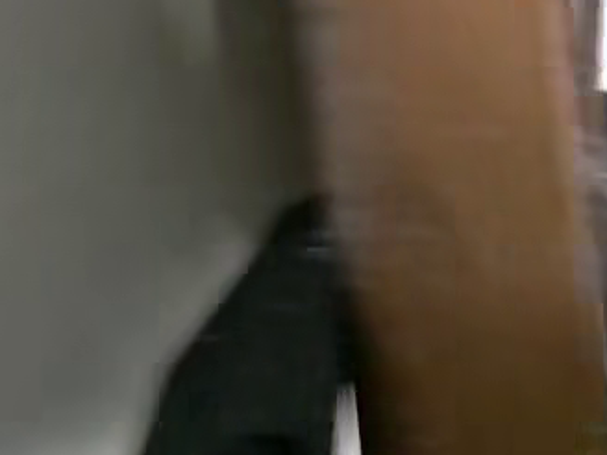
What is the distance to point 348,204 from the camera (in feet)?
0.24

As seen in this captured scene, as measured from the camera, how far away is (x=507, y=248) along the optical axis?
0.214 feet

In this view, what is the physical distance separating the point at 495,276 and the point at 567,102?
0.02 m

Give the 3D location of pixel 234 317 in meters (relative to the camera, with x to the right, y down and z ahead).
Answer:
(-0.006, 0.008, 0.071)

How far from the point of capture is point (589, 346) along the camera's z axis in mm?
65

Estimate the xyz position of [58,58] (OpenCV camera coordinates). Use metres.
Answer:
(-0.029, -0.020, 0.090)

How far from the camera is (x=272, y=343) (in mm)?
67

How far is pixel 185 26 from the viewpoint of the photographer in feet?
0.34

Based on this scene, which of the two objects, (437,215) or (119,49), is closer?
(437,215)

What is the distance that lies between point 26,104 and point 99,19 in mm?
15

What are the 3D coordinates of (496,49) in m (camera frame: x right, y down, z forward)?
(0.017, -0.016, 0.063)

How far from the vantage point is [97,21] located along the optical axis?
9.3cm

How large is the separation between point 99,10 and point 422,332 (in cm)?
5.8

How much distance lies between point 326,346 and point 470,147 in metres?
0.02

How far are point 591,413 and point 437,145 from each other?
29 millimetres

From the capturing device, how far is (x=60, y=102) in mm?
90

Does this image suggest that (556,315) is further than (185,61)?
No

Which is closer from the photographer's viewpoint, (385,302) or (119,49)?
(385,302)

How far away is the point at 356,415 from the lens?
7.9 cm

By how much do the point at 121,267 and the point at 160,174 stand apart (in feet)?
0.04

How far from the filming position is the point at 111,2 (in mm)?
95
